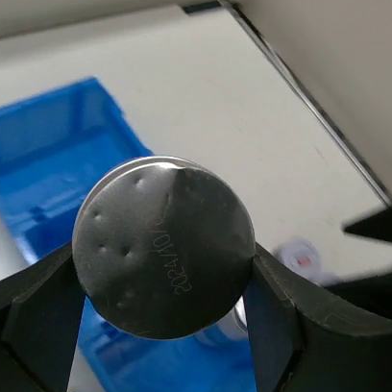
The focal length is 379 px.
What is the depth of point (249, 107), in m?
0.76
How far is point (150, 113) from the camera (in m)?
0.68
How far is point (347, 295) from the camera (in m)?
0.33
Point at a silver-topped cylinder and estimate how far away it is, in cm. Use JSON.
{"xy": [163, 246], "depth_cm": 11.8}
